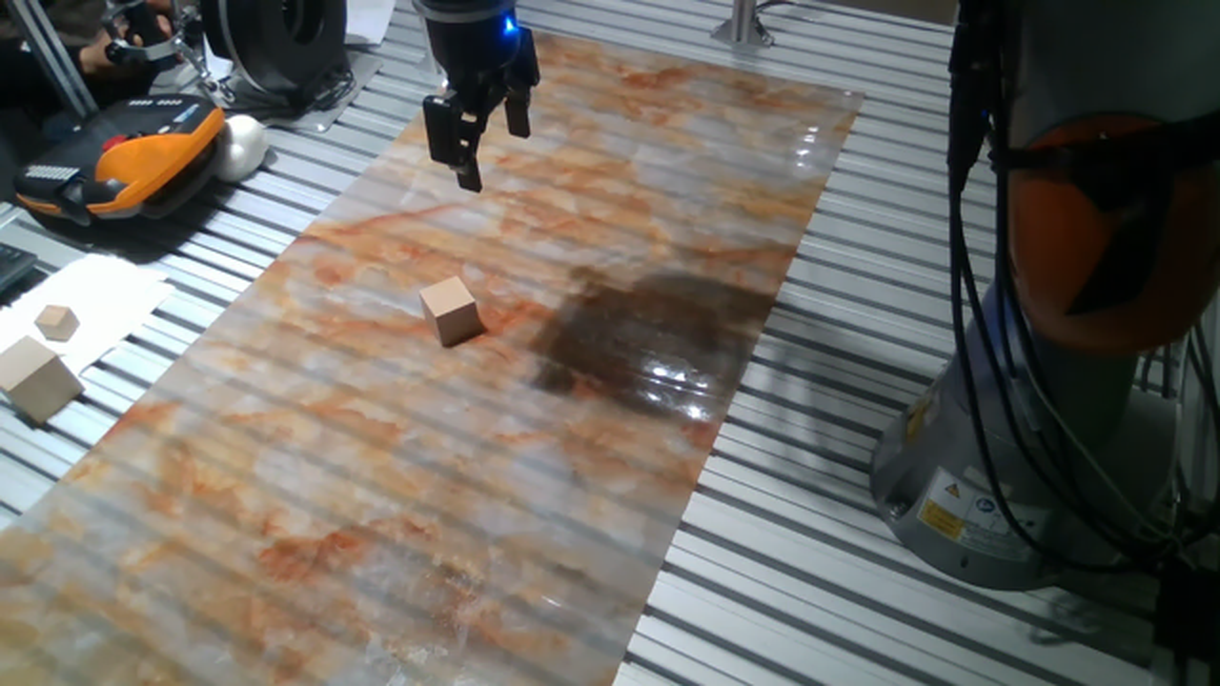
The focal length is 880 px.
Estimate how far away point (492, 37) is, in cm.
70.7
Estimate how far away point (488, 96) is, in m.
0.752
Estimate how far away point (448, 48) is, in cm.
71.4
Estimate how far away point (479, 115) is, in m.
0.756
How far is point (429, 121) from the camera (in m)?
0.734
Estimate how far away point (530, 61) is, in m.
0.812
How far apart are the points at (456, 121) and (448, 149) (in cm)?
3.4
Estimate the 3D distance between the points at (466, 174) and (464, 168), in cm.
0.6
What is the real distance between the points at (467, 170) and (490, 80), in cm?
8.0
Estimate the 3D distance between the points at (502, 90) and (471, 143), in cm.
6.1
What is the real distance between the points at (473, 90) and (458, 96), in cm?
1.5
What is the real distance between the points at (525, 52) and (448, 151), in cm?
12.5
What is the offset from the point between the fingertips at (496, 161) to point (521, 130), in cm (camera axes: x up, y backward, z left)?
3.4, -1.9, -2.2
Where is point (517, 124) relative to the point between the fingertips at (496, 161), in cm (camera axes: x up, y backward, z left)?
3.9, -1.6, -1.8
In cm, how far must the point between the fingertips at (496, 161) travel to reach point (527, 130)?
4.6
